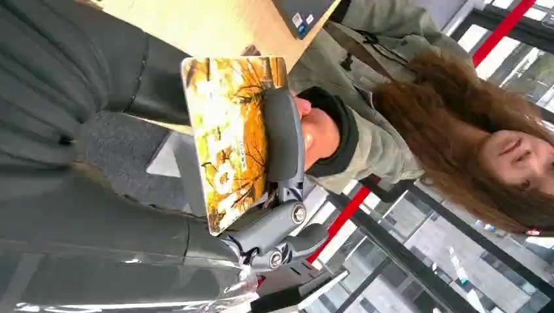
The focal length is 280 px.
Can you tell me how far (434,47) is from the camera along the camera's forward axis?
75.5 centimetres

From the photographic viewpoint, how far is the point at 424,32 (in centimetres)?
79.4

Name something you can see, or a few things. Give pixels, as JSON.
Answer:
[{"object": "card", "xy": [229, 139]}]
